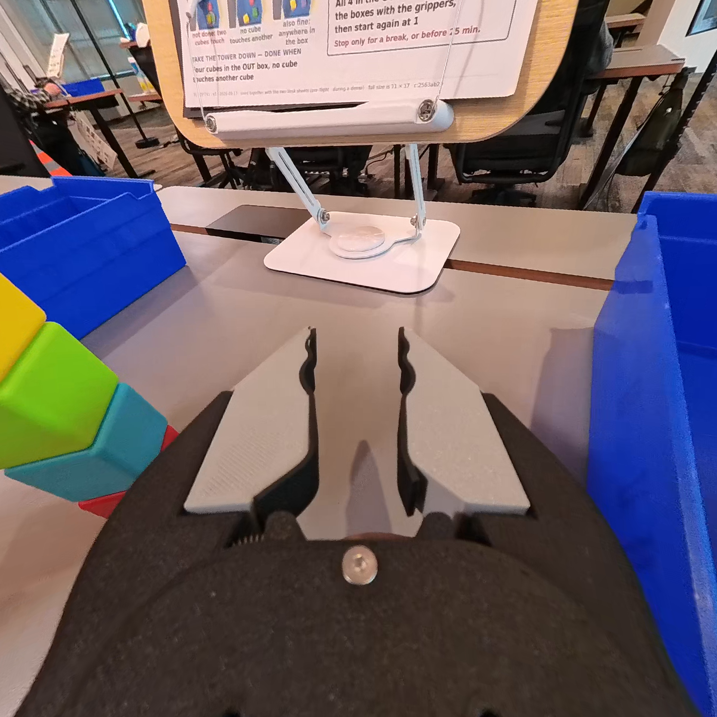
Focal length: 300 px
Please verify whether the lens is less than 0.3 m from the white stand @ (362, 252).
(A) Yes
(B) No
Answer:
(B) No
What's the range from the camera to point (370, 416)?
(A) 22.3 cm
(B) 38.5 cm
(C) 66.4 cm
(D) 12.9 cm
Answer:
(A) 22.3 cm
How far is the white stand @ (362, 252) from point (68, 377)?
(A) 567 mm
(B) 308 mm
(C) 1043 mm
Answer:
(B) 308 mm
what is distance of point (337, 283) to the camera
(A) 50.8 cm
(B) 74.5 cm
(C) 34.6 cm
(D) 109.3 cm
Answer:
(C) 34.6 cm
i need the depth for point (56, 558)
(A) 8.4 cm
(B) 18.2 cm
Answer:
(B) 18.2 cm
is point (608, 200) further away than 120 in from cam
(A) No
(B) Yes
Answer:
(A) No
